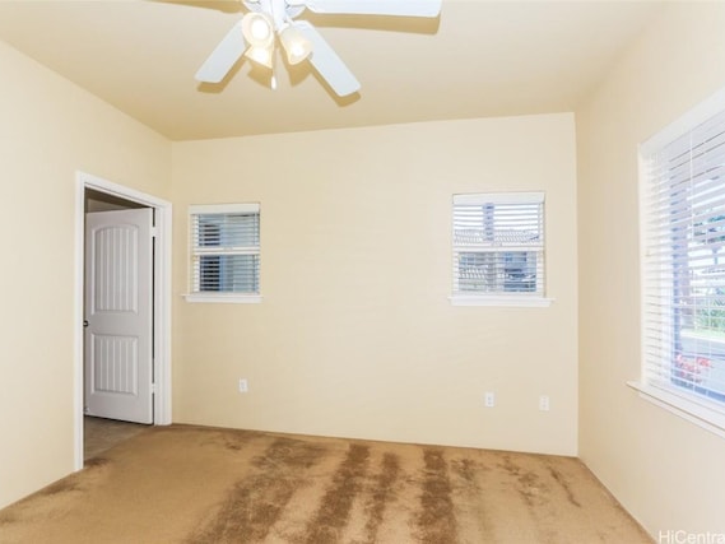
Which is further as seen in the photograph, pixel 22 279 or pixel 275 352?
pixel 275 352

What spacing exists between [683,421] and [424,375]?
66.5 inches

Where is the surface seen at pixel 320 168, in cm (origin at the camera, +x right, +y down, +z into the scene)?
(-37, -89, 335)

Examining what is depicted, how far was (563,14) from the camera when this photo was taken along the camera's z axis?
1.93 m

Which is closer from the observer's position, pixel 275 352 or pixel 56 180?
pixel 56 180

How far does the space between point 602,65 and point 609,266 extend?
123 centimetres

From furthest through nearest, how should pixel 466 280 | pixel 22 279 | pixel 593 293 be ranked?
pixel 466 280 > pixel 593 293 > pixel 22 279

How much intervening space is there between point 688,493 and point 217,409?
3.28 m

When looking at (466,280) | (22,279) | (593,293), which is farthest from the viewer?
(466,280)

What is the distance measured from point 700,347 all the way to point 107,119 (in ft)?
12.7

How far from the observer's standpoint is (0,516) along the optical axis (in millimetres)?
2075

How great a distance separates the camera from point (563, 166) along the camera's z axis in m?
3.01

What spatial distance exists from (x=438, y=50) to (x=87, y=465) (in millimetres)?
3573

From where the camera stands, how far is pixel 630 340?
222cm

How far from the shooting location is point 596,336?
2.64 meters

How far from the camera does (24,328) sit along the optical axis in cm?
226

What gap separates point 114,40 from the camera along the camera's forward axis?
211 centimetres

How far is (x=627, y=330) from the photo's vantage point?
225 centimetres

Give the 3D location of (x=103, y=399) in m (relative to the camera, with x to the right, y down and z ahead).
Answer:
(-2.48, 1.22, 3.66)

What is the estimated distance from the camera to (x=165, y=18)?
194cm

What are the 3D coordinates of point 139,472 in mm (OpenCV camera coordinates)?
(-1536, 1376, 2633)

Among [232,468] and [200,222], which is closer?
[232,468]

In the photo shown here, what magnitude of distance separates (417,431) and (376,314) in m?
1.00
